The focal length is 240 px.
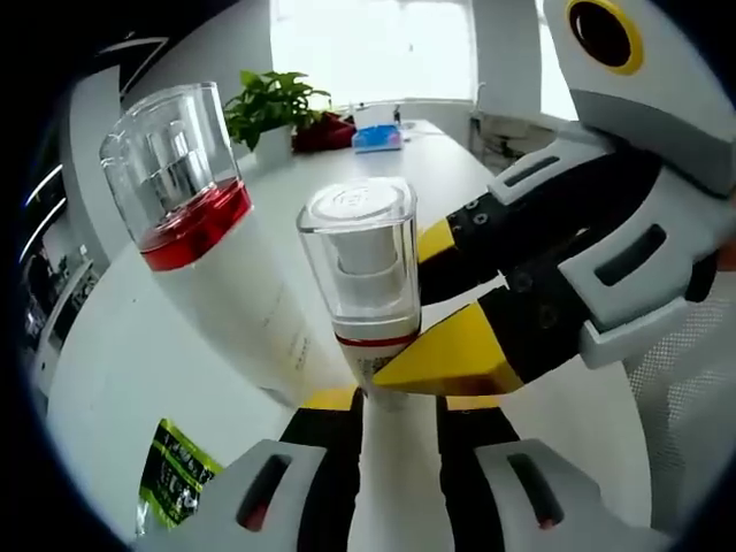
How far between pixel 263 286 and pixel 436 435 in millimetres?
117

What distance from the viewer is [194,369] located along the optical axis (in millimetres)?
149

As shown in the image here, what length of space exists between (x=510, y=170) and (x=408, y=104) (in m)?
2.05

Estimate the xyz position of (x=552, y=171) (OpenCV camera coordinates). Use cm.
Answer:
(6.0, -4.1, 6.9)

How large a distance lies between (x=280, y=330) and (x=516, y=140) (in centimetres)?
208.9

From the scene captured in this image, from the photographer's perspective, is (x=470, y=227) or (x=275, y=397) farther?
(x=275, y=397)

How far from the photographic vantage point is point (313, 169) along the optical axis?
1.734 feet

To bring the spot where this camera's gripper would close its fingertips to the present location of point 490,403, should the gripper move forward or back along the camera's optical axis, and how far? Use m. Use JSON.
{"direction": "back", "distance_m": 0.044}

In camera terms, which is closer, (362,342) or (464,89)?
(362,342)

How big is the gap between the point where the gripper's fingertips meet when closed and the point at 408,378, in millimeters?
62

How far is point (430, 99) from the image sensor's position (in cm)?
157.7

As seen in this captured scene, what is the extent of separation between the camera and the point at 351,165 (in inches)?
20.26

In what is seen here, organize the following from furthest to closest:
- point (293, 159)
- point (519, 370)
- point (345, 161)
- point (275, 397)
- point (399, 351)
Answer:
point (293, 159), point (345, 161), point (275, 397), point (399, 351), point (519, 370)

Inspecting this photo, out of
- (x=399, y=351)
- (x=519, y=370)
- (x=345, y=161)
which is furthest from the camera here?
(x=345, y=161)

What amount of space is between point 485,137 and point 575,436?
198.2 cm

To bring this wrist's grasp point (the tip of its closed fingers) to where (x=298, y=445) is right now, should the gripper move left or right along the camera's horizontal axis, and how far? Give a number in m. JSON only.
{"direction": "left", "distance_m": 0.026}

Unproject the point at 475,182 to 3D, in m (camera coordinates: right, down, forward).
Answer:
(0.145, -0.176, 0.381)

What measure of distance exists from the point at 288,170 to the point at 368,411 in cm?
63.9

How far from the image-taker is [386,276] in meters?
0.06

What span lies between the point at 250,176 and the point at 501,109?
6.434 ft

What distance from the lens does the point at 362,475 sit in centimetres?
10.2

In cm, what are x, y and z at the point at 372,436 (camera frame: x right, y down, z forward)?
(-1.1, 8.7, 12.0)

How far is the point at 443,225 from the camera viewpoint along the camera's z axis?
96 mm

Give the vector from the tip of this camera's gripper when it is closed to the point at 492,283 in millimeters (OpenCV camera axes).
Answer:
(90, -51, 76)

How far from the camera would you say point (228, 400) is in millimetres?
133

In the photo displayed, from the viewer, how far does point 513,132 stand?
4.817ft
